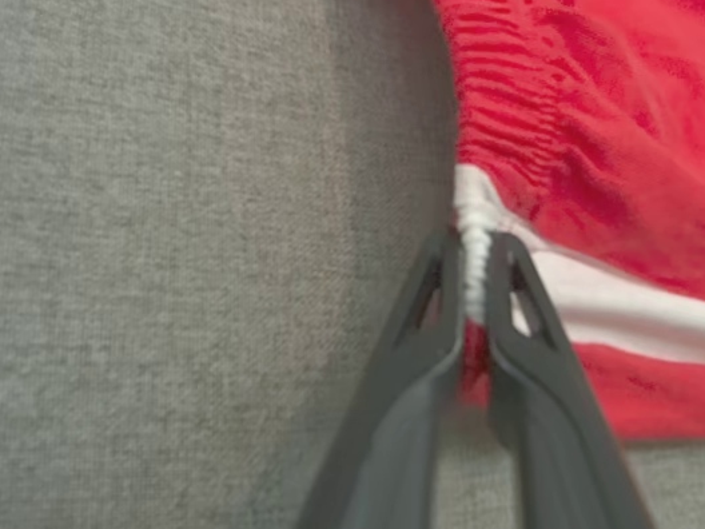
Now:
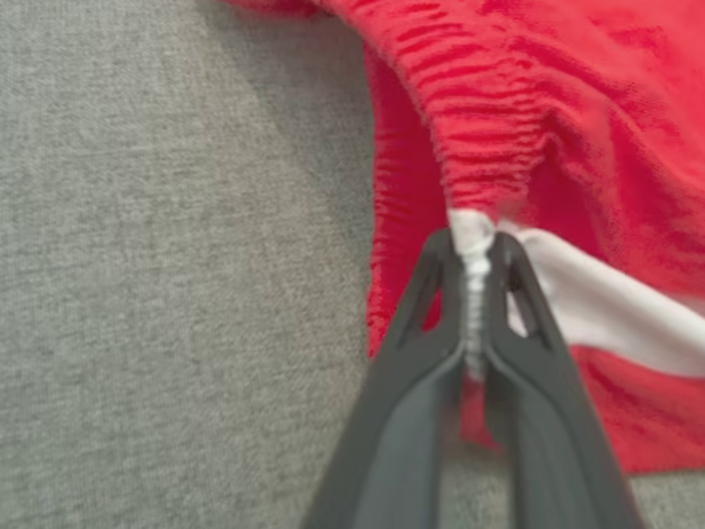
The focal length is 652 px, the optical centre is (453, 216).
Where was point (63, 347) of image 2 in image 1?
[114, 187]
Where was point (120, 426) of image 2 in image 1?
[160, 280]
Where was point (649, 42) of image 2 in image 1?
[677, 73]
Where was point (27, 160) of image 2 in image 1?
out of view
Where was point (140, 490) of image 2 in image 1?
[171, 347]
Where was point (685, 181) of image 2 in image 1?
out of view
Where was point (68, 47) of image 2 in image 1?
out of view
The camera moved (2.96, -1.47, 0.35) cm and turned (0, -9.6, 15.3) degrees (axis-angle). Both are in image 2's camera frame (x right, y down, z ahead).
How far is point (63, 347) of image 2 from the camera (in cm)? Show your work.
Match in image 1: (114, 187)
Lens distortion: small
With the camera's turn undone = (114, 187) rotated by (0, 9.6, -15.3) degrees = (246, 259)
Shift in x = 246 − 63 = 183 px
Pixels from centre = 246 − 453 = -207 px
Depth = (focal length × move right − pixels from centre × move ahead) / shift = (652 × 2.96 − (-207) × 0.35) / 183 = (1929.92 − (-72.45)) / 183 = 2002.37 / 183 = 10.9 cm
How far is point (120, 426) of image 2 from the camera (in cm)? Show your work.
Match in image 1: (160, 280)
Lens distortion: small
With the camera's turn undone = (160, 280) rotated by (0, 9.6, -15.3) degrees = (307, 333)
Shift in x = 307 − 120 = 187 px
Pixels from centre = 307 − 453 = -146 px
Depth = (focal length × move right − pixels from centre × move ahead) / shift = (652 × 2.96 − (-146) × 0.35) / 187 = (1929.92 − (-51.1)) / 187 = 1981.02 / 187 = 10.6 cm
